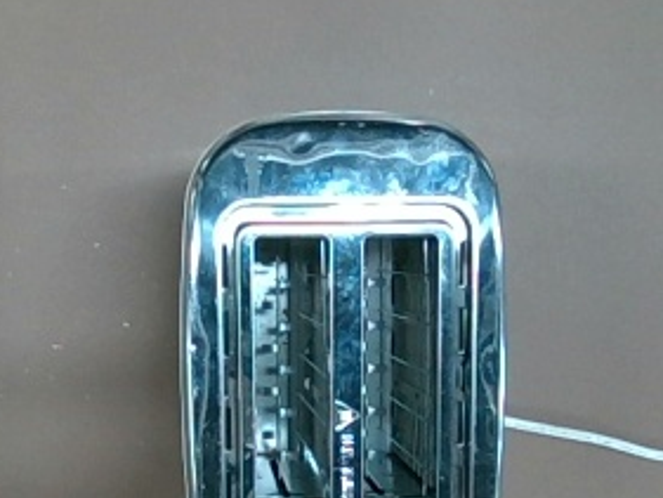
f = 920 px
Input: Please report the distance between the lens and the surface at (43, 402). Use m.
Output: about 0.583 m
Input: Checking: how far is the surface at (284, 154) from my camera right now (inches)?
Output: about 16.9 in
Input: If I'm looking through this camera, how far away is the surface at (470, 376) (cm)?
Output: about 44.1 cm
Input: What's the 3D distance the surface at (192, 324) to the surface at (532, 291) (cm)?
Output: about 28.8 cm
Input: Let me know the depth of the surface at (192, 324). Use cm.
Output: about 42.2 cm
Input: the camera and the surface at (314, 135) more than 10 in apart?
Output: yes
